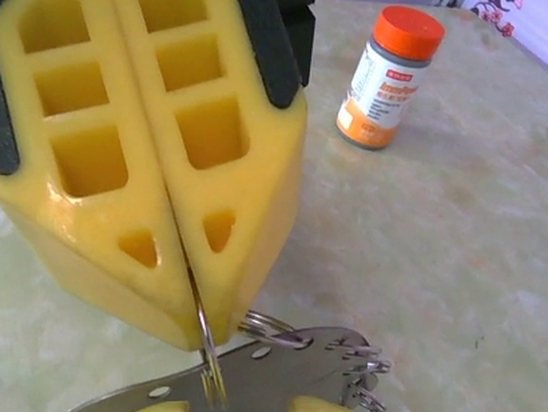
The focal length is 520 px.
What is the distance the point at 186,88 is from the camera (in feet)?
0.264

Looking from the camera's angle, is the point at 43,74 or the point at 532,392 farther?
the point at 532,392

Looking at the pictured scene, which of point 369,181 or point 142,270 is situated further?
point 369,181

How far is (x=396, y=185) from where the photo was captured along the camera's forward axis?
0.443 m

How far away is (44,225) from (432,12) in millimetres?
783

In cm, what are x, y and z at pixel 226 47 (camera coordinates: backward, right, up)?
(-8.3, -0.8, 2.5)

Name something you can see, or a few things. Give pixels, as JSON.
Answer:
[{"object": "keyring", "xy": [209, 361]}, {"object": "flat silver strip", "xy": [333, 361]}]

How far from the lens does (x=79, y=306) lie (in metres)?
0.284

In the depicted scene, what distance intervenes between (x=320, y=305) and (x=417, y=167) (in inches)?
7.61

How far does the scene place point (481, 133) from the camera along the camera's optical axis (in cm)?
54.3

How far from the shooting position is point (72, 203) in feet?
0.240

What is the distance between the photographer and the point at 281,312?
31.9 centimetres

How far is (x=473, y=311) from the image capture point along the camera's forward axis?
0.363 m

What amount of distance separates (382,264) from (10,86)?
0.323 metres

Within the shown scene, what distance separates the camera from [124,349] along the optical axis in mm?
273

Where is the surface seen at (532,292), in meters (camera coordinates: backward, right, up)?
(-0.392, 0.187, -0.063)

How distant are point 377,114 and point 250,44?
372 millimetres
